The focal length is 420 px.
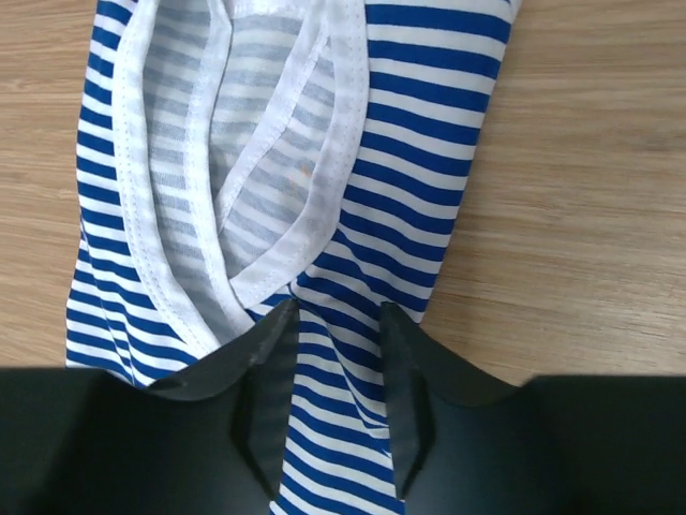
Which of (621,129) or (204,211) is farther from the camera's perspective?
(204,211)

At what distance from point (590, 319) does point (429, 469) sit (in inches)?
3.44

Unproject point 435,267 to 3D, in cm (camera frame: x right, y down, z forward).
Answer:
(3.0, 0.3, 13.6)

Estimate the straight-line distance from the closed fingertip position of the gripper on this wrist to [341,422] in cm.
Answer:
4.3

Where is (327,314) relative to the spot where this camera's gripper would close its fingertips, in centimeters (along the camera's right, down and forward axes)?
(-0.3, 0.2, -0.5)

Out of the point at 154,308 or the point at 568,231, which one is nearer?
the point at 568,231

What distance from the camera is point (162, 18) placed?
0.467 feet

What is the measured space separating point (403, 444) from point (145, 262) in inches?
4.58

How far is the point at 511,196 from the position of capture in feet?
0.430

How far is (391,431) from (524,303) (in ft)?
0.195

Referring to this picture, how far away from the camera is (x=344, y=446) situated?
0.155 metres

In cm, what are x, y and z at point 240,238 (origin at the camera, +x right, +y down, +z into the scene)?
(-3.8, -0.7, 15.5)

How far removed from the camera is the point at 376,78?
130 millimetres

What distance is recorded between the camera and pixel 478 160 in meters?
0.133

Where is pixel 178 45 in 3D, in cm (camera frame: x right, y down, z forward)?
(-5.9, -7.5, 14.7)

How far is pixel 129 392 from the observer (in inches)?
1.63

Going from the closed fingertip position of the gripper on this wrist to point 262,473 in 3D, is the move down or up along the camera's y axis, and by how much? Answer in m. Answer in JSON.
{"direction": "down", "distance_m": 0.029}

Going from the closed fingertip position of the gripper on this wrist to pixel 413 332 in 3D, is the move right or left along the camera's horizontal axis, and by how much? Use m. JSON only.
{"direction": "right", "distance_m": 0.020}

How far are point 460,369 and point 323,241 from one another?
0.239ft

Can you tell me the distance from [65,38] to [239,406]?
0.201 metres

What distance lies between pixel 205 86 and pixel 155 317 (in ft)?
0.292

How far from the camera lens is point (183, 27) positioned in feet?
0.478

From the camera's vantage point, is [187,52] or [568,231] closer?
[568,231]

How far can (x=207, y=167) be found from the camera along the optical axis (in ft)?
0.501

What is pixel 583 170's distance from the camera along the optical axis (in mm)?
123
